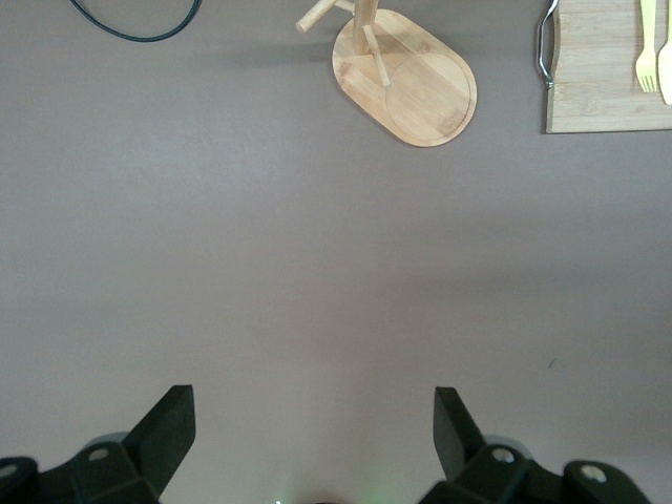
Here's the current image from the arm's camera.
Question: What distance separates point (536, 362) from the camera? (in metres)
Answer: 0.653

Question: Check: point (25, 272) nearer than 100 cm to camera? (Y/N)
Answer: Y

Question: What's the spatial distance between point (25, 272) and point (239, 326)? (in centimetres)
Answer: 34.8

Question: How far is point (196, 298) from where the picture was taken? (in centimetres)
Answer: 64.1

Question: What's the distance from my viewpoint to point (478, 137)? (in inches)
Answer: 23.3

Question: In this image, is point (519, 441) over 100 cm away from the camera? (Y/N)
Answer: N

